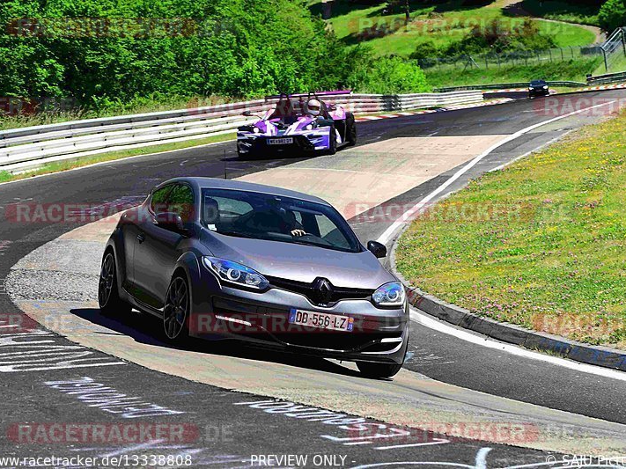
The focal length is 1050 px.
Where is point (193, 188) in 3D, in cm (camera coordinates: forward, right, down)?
(1007, -115, -44)

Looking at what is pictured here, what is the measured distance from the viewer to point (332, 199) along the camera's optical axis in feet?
72.6

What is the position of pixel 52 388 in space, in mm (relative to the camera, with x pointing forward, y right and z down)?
(6864, -1711, 1012)

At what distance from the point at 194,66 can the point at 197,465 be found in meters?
41.7

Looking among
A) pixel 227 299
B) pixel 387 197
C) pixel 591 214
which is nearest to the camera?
pixel 227 299

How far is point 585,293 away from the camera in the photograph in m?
12.7

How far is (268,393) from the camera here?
698cm

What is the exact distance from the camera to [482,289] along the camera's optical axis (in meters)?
13.4

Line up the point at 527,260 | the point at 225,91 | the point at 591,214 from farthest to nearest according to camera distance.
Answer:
the point at 225,91
the point at 591,214
the point at 527,260

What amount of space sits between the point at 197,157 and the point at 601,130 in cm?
1149

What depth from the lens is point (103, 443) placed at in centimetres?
547

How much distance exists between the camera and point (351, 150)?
2906 centimetres

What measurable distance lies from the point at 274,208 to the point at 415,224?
9.75 m

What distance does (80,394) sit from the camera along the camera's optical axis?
668cm

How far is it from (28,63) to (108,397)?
3373 cm

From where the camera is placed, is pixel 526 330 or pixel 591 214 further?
pixel 591 214

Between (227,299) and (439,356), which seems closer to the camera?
(227,299)

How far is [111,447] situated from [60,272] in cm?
880

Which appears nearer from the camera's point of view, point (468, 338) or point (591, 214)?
point (468, 338)

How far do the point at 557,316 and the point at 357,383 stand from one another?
402cm

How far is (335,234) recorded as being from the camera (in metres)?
10.0

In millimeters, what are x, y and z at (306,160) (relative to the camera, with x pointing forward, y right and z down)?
(27594, -162, -1946)

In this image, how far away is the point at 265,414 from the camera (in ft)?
20.9
